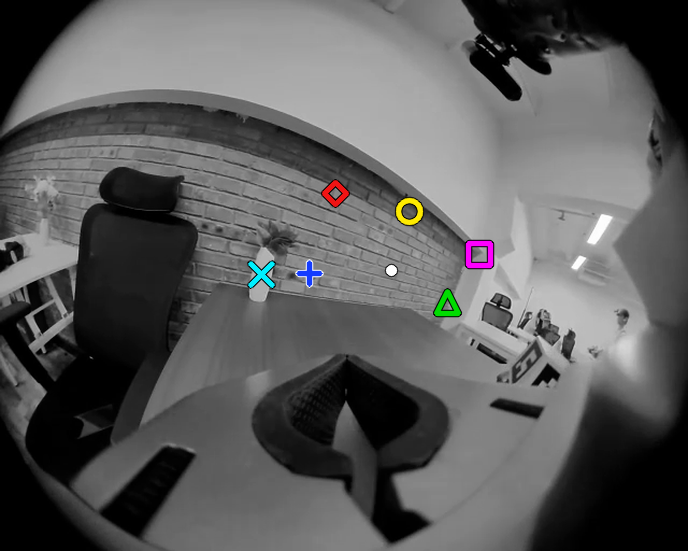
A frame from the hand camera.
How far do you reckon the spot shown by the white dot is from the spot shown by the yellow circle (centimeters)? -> 38.0 centimetres
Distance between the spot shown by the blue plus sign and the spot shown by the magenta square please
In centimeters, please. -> 159.5 centimetres
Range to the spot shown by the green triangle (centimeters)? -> 143.7 centimetres
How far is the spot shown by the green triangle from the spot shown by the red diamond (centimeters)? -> 144.8 centimetres
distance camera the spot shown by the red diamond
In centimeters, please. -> 70.2 centimetres
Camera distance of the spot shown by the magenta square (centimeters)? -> 130.1 centimetres
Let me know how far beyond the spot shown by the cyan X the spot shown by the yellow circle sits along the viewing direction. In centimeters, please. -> 36.7 centimetres
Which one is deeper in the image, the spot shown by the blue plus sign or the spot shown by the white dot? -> the spot shown by the white dot
